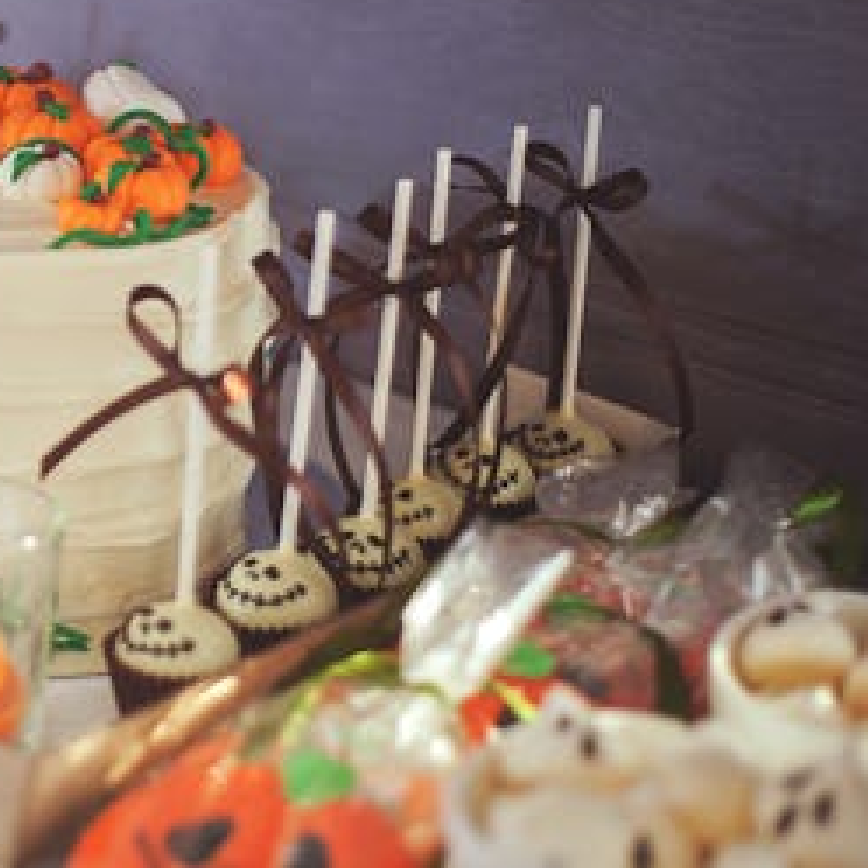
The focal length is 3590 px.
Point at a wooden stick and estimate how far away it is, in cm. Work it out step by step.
Location: (197, 418)
Endpoints: (183, 600), (211, 246)
Span in pixels = √((211 - 183)² + (600 - 246)²) = 355 px
True span ≈ 11.2 cm
Depth = focal length · true span / span in pixels = 3590 · 11.2 / 355 = 113.3 cm
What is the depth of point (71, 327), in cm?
115.9
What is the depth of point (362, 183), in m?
1.519
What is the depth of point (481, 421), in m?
1.259
